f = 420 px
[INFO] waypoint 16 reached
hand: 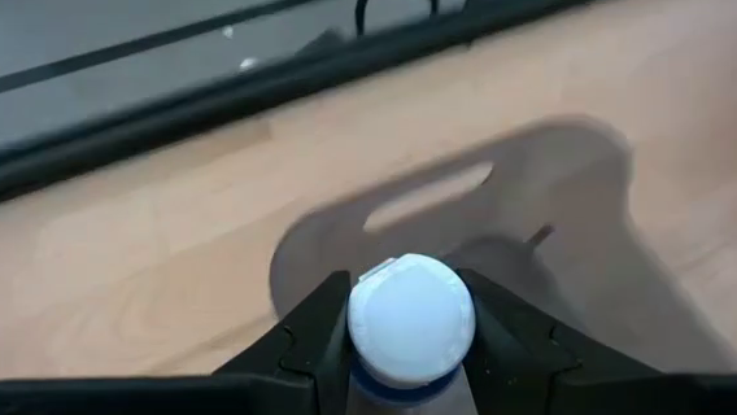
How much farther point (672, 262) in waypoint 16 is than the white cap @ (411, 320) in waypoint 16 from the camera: fourteen centimetres.
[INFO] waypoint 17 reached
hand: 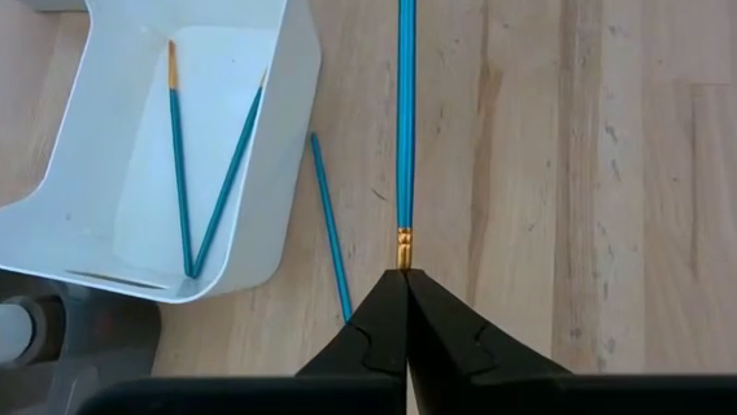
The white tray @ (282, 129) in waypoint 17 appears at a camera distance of twenty-three centimetres.
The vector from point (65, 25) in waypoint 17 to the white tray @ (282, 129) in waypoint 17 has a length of twenty-four centimetres.
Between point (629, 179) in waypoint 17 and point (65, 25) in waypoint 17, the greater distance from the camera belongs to point (65, 25) in waypoint 17.
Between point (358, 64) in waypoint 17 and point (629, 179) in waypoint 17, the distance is eighteen centimetres.
